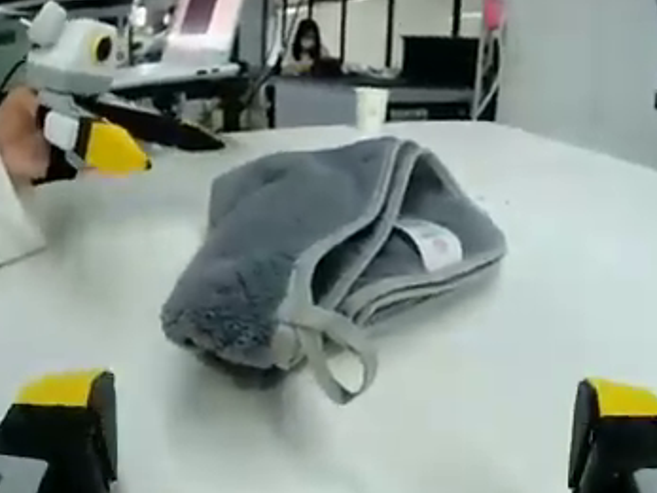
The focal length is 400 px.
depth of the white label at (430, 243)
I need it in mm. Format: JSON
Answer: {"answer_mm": 230}
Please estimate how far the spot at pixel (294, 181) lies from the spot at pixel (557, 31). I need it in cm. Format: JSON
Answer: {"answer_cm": 272.2}
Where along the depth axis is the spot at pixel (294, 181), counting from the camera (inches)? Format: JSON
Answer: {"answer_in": 9.5}
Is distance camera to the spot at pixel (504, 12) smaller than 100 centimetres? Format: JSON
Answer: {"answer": false}
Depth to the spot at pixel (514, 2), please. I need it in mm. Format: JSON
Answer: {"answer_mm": 2188}
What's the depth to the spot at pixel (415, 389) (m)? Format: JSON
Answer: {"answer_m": 0.186}
